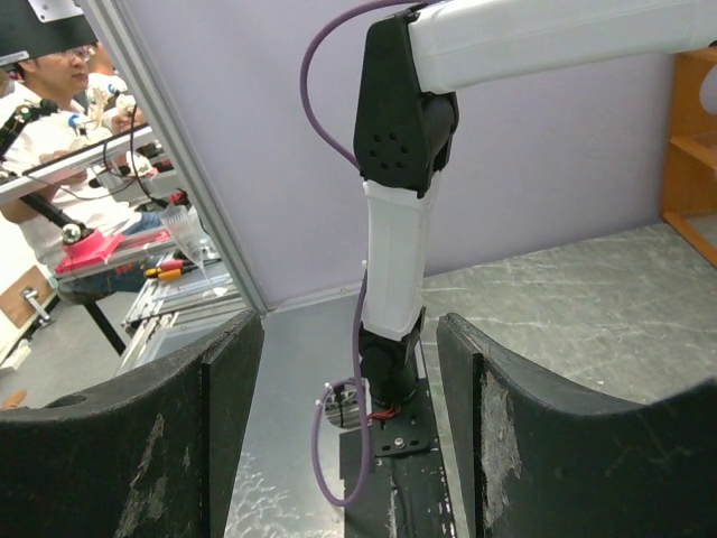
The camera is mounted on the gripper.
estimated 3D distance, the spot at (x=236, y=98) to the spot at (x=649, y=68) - 63.1 cm
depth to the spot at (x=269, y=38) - 64.0 cm
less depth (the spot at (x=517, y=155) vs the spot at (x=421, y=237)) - the spot at (x=421, y=237)
